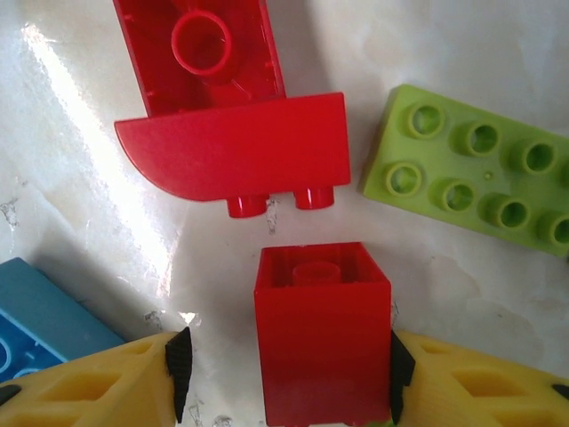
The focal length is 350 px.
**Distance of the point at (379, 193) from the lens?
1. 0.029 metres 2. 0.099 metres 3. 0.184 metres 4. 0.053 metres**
2

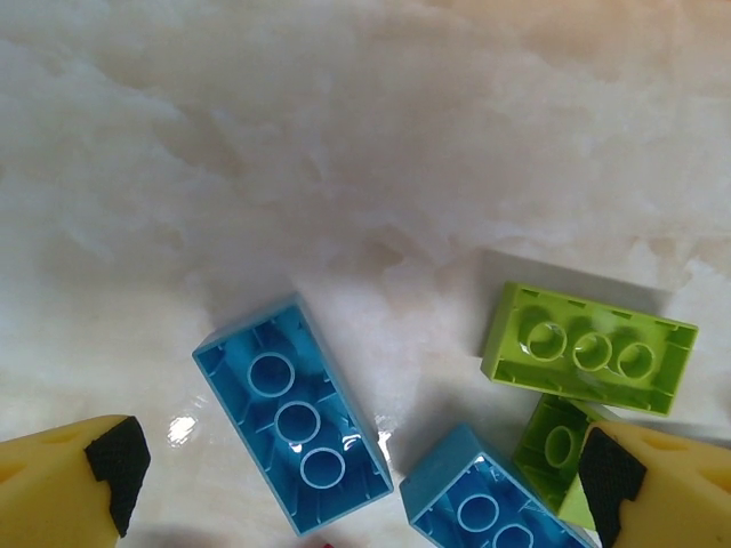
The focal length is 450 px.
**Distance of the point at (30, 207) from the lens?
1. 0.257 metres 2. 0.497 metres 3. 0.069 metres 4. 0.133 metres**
4

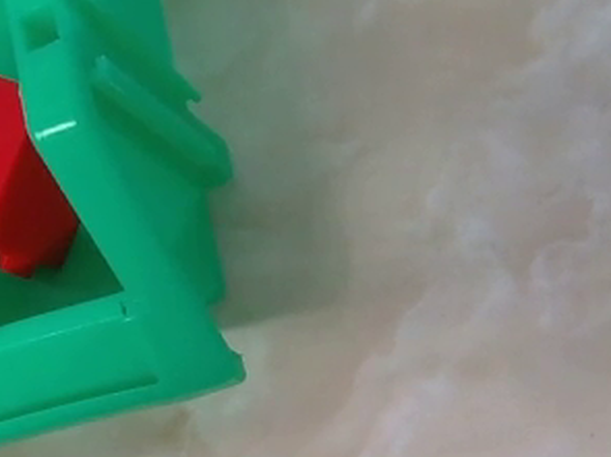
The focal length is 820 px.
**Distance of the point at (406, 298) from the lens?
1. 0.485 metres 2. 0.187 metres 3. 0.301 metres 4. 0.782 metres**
2

